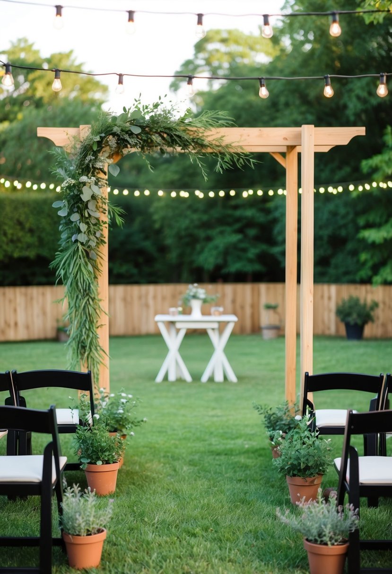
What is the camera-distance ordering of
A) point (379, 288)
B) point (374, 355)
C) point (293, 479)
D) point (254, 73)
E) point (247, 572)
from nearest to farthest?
point (247, 572)
point (293, 479)
point (374, 355)
point (379, 288)
point (254, 73)

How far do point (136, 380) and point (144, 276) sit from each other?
9946 millimetres

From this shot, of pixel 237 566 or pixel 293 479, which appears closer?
pixel 237 566

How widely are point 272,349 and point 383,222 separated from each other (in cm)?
472

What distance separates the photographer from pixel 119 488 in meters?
4.08

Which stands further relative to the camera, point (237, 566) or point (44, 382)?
point (44, 382)

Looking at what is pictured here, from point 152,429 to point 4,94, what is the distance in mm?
17321

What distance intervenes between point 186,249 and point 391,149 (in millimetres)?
6966

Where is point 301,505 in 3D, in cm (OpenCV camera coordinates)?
(49, 101, 284)

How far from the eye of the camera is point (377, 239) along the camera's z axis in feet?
44.2

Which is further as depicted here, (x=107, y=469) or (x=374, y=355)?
(x=374, y=355)

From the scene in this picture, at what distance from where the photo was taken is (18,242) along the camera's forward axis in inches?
573

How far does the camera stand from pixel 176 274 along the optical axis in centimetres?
1920

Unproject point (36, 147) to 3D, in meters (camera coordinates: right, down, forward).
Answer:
(-4.76, -4.16, 18.34)

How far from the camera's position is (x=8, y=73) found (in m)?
4.29

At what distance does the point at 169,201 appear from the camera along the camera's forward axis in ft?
57.9

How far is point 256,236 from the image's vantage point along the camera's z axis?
1819cm

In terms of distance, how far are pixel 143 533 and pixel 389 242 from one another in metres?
13.0

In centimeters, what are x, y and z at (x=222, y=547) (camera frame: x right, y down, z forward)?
(14, 132, 312)

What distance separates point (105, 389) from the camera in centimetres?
480

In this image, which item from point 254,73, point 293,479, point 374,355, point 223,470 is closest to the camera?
point 293,479

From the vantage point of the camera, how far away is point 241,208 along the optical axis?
17625 millimetres

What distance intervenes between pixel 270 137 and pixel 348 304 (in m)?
9.57
